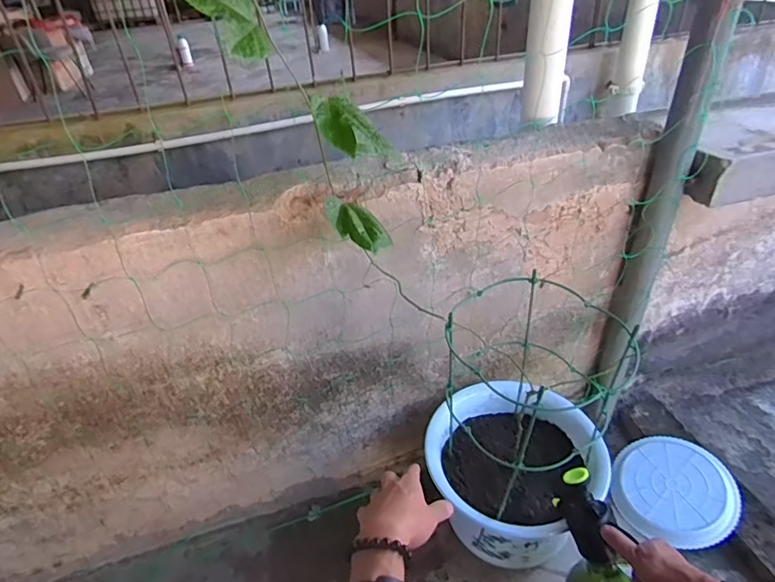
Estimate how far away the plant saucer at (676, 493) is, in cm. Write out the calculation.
Edge pixels: (610, 494), (741, 495)
True span ≈ 28.4 cm
Apparent span = sqrt((741 - 610)^2 + (495 - 494)^2) = 131 px
Focal length ≈ 490 px
Depth = focal length * true span / apparent span = 490 * 28.4 / 131 = 106.2 cm
